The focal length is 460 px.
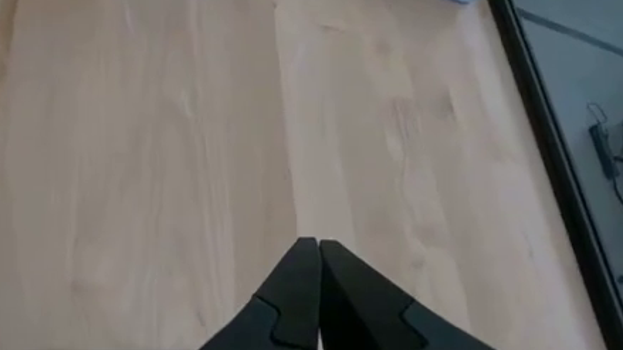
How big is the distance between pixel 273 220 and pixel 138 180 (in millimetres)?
91

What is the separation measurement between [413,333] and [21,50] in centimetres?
29.9

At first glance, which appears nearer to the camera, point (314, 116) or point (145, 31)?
point (145, 31)

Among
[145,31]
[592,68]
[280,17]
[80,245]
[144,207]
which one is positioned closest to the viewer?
[80,245]

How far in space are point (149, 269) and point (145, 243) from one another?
0.02 meters

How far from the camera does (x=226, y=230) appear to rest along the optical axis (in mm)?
290

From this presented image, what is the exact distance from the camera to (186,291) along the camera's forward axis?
262 millimetres

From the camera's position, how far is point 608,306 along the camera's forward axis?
434 mm

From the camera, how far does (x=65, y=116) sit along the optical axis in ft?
0.88

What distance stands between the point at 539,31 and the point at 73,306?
2.78m

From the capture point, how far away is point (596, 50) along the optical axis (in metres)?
2.78

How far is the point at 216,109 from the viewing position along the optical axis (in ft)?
1.06

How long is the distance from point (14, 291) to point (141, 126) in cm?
12.0

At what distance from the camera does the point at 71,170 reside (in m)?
0.26

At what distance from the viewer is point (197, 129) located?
12.16 inches

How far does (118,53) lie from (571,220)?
43.7 centimetres

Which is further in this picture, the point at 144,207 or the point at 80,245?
the point at 144,207

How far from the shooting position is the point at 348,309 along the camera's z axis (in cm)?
7.6

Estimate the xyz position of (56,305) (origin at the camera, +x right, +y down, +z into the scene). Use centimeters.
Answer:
(-13.1, 6.7, 22.6)

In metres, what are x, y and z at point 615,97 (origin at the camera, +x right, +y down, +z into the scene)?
(1.661, -0.429, 2.642)

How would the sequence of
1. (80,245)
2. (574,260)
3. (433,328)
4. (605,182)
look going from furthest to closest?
(605,182) > (574,260) > (80,245) > (433,328)

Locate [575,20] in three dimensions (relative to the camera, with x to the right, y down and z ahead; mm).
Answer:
(1543, -909, 2809)

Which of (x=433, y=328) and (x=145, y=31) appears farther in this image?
(x=145, y=31)
